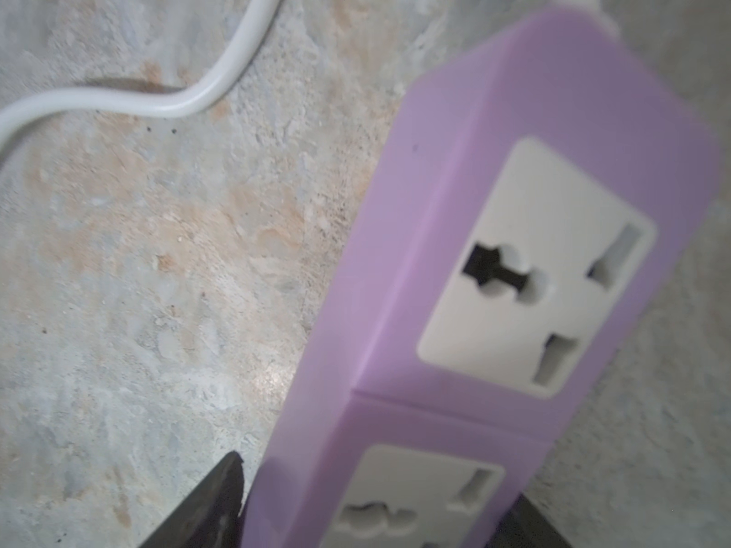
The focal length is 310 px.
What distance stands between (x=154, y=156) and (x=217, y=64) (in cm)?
4.3

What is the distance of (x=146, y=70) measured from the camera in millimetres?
123

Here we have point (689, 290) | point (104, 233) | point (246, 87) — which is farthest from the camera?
point (104, 233)

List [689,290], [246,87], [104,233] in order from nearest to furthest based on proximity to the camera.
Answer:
[689,290] < [246,87] < [104,233]

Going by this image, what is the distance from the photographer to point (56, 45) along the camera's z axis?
0.14 m

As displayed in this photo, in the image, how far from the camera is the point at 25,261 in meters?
0.15

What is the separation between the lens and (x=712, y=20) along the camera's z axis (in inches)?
3.04

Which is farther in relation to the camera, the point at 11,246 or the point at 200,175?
the point at 11,246

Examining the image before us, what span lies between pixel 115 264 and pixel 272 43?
0.11m

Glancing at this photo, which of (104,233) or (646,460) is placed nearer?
(646,460)

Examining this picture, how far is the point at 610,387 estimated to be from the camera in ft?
0.28

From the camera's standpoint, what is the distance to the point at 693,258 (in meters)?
0.08

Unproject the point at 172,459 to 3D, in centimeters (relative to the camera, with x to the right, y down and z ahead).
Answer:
(-8.8, 7.9, 13.4)

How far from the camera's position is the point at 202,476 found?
0.427 feet

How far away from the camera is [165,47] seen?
12.0cm

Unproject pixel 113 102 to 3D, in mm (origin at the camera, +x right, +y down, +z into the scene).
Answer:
(-106, -67, 128)

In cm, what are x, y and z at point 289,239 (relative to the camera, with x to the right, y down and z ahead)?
(-2.8, -1.1, 11.1)

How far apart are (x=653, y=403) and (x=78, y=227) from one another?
0.23 metres

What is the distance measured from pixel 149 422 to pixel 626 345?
0.18 m

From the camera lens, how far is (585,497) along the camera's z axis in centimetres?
9.0

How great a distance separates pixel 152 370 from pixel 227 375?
4.2 cm

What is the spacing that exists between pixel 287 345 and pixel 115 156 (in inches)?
4.24

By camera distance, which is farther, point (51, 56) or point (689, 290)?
point (51, 56)
